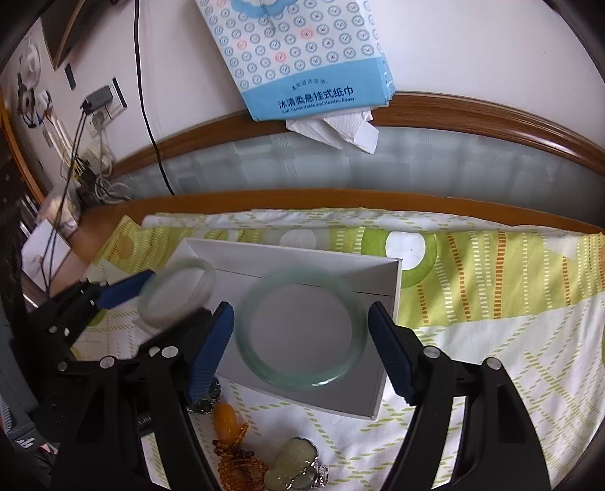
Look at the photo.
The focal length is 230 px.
How far is the surface at [278, 268] to the surface at [441, 296]? I need it in cm. No need to be exact. Leave out the unit.
=> 13
For this image, determine the depth of the surface at [333, 196]. I need it in cm. No need to be exact. Leave out the unit.
=> 27
How far into the scene is the surface at [388, 284], counting from the camera? I need it in cm. No need to be exact. Leave out the unit.
=> 15
Is the surface at [180, 160] nearer the camera than the surface at [358, 116] is? (yes/no)
=> No
Straight-line distance, the surface at [337, 227] to the surface at [388, 284]? I need it in cm. No need to be exact. Leave out the unit.
=> 7
